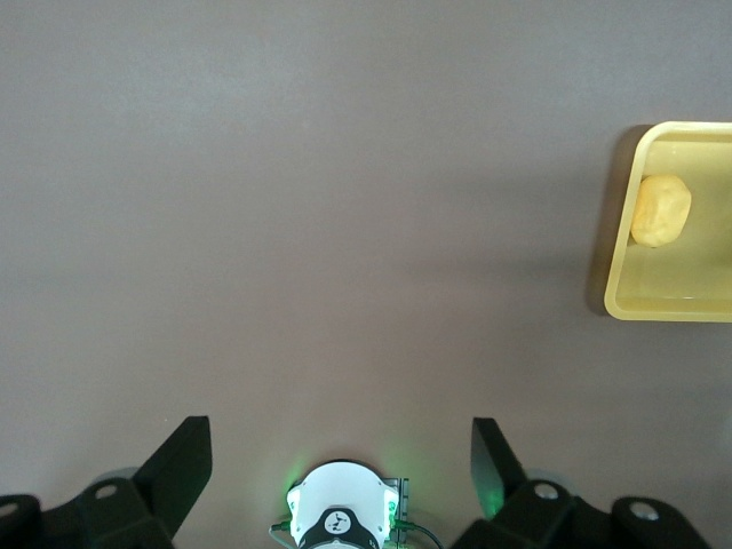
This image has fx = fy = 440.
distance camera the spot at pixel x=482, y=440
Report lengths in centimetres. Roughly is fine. 13 cm
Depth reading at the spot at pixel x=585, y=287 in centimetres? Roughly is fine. 61 cm
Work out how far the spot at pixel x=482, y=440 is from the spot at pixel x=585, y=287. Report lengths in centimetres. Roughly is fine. 55 cm
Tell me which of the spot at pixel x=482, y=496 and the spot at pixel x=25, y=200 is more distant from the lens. The spot at pixel x=25, y=200
